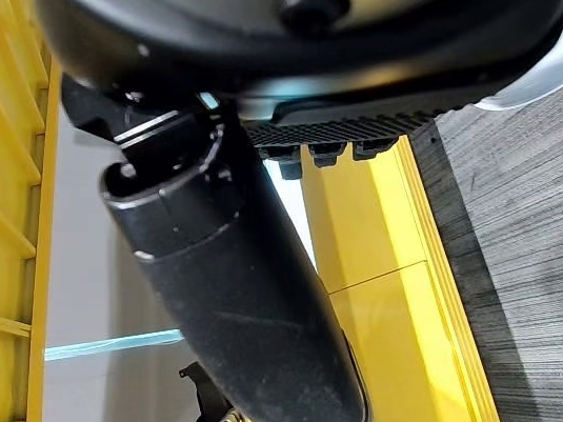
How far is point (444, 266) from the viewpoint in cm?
62.7

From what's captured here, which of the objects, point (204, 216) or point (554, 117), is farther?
point (554, 117)

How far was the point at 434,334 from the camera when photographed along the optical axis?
24.09 inches

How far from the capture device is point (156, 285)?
0.064m

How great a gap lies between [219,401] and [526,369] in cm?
61.7

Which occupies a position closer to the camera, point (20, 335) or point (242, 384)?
point (242, 384)

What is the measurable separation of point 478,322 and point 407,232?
28.5 cm

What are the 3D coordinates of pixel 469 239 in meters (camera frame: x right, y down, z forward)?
(0.443, 0.067, 0.731)

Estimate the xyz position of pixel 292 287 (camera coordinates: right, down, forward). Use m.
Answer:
(0.002, 0.018, 0.073)

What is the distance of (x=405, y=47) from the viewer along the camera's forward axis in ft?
0.161

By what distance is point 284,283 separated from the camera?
71mm

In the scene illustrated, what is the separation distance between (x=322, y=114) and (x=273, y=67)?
0.056 ft

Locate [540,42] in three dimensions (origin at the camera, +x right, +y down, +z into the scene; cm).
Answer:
(4.3, -2.8, 5.2)

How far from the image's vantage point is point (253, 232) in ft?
0.209

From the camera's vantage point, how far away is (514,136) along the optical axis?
639 mm

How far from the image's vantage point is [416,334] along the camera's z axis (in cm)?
65.3

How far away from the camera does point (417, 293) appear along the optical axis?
2.133 feet

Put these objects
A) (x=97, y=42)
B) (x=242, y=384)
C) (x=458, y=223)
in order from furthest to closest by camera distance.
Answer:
1. (x=458, y=223)
2. (x=242, y=384)
3. (x=97, y=42)

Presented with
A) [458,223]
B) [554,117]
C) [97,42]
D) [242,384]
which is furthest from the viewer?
[458,223]

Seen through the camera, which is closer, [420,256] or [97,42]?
[97,42]

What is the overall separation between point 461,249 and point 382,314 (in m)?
0.246

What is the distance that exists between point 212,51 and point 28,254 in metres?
0.820

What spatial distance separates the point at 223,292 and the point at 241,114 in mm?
36
